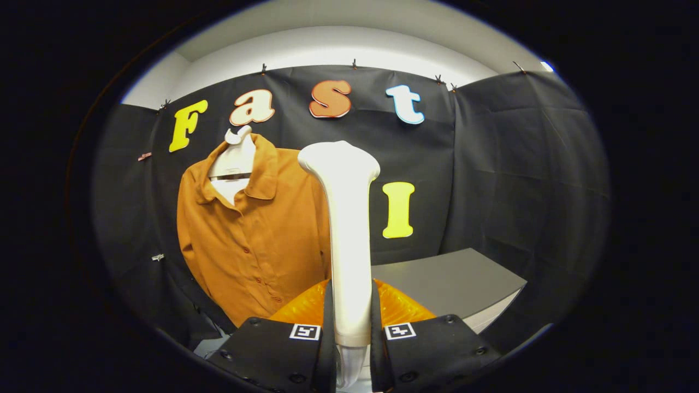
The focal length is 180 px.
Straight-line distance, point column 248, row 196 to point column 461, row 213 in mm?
About 1012 mm apart.
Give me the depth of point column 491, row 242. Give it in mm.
It's roughly 738 mm from the lens.
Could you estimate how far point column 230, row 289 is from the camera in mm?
Estimated at 335 mm.
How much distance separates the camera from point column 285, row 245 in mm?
The camera is 357 mm from point column 285, row 245.
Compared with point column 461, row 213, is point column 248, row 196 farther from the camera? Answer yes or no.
No.
